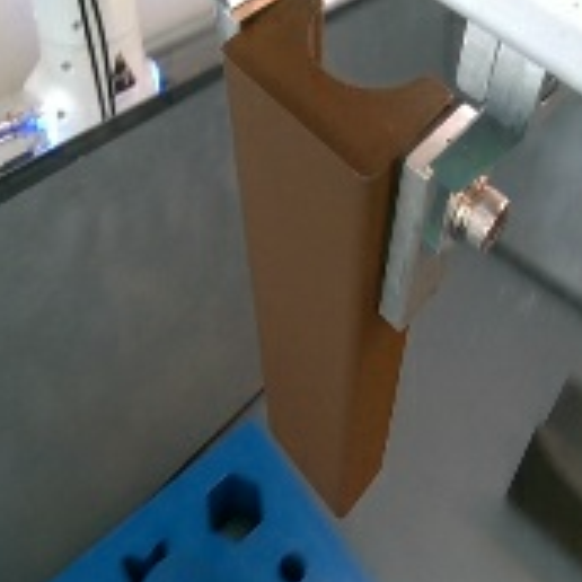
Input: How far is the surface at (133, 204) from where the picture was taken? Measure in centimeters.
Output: 44.3 cm
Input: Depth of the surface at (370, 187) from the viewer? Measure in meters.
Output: 0.110 m
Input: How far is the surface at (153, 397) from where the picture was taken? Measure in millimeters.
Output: 437 mm
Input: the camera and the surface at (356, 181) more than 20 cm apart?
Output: No
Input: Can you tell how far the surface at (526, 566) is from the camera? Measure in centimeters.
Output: 41.1 cm
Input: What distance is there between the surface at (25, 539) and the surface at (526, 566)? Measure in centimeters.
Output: 38.2 cm
